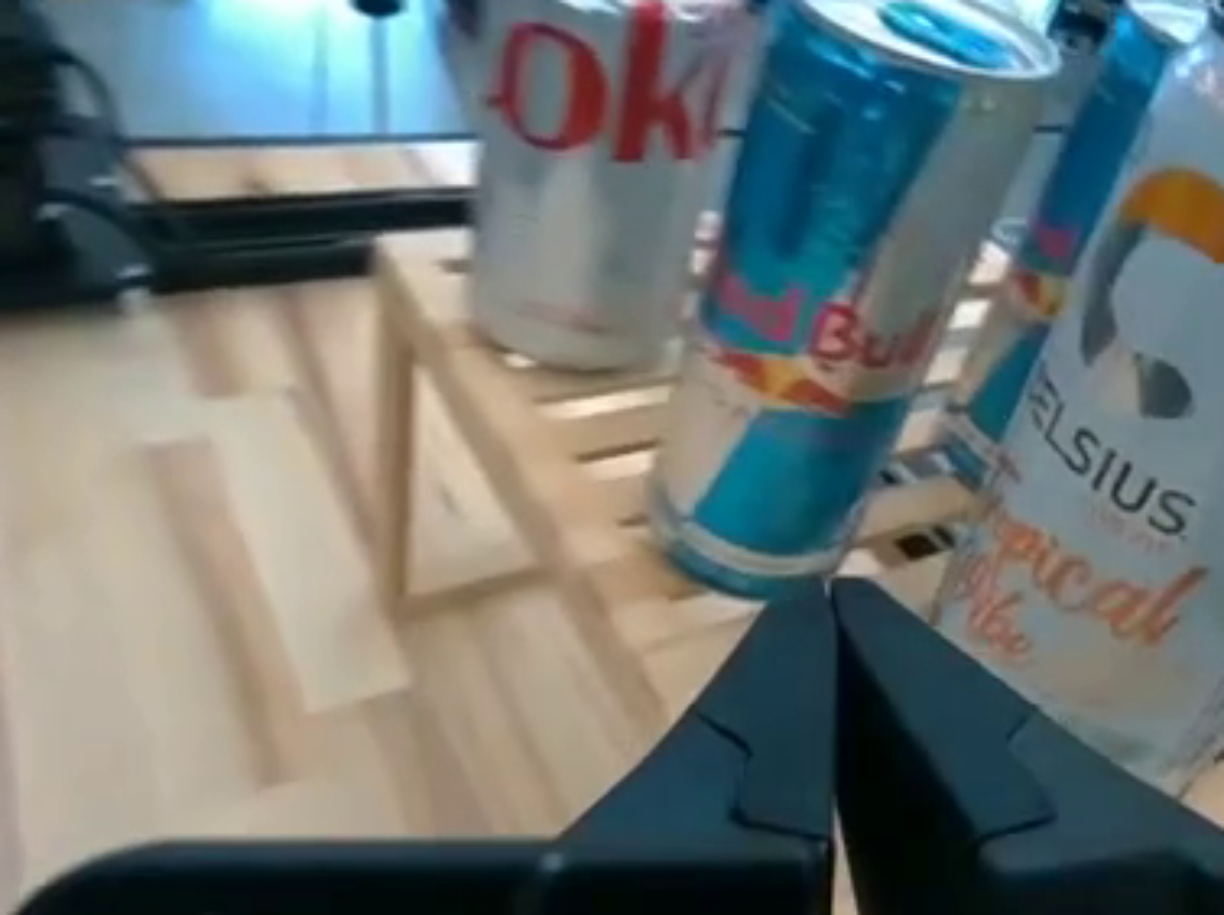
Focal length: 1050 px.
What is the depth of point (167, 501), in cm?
46.3
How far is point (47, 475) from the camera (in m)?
0.459
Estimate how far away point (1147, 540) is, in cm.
15.0
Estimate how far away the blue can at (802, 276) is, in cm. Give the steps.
True size ≈ 4.9 cm
Edge pixels: (714, 254), (950, 314)
Size in the image = √((950 − 714)² + (314 − 254)²) = 244 px
Depth = focal length × true size / size in the image = 1050 × 4.9 / 244 = 21.1 cm
